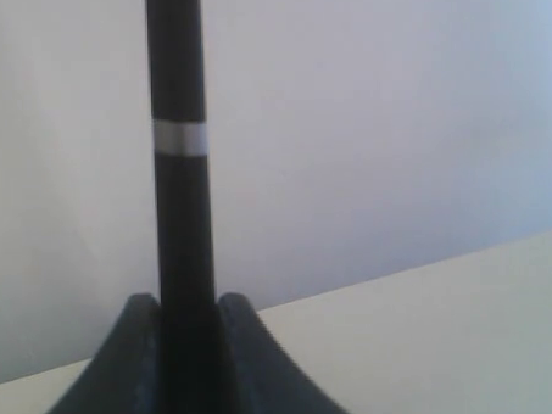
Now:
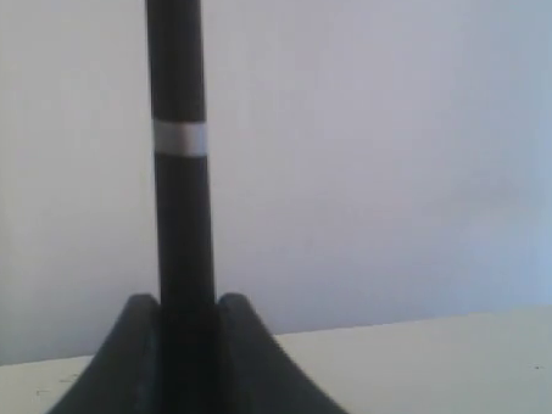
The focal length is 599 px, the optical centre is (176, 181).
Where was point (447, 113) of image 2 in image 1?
[437, 68]
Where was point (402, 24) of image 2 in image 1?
[371, 0]
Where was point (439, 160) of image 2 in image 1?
[441, 111]
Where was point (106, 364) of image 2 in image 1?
on the gripper
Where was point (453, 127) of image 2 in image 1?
[447, 78]
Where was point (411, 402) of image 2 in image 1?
[434, 339]
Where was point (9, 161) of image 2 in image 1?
[65, 195]
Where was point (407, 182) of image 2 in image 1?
[416, 137]
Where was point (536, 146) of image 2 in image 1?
[535, 77]
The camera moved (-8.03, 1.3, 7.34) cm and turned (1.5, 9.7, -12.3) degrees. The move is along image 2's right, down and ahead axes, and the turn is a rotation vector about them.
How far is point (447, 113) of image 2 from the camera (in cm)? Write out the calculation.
Match in image 1: (437, 68)
Lens distortion: small
With the camera's turn undone = (437, 68) rotated by (-1.5, -9.7, 12.3) degrees = (339, 134)
Disparity in x = 339 − 447 = -108 px
Pixels from centre = 339 − 176 = 163 px
Depth = (focal length × move right − pixels from centre × move ahead) ÷ disparity = (599 × (-8.03) − 163 × 7.34) ÷ (-108) = (-4809.97 − 1196.42) ÷ (-108) = -6006.39 ÷ (-108) = 55.6 cm
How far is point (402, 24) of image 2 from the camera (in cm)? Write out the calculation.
Match in image 1: (371, 0)
Lens distortion: small
With the camera's turn undone = (371, 0) rotated by (-1.5, -9.7, 12.3) degrees = (294, 57)
Disparity in x = 294 − 402 = -108 px
Pixels from centre = 294 − 176 = 118 px
Depth = (focal length × move right − pixels from centre × move ahead) ÷ disparity = (599 × (-8.03) − 118 × 7.34) ÷ (-108) = (-4809.97 − 866.12) ÷ (-108) = -5676.09 ÷ (-108) = 52.6 cm
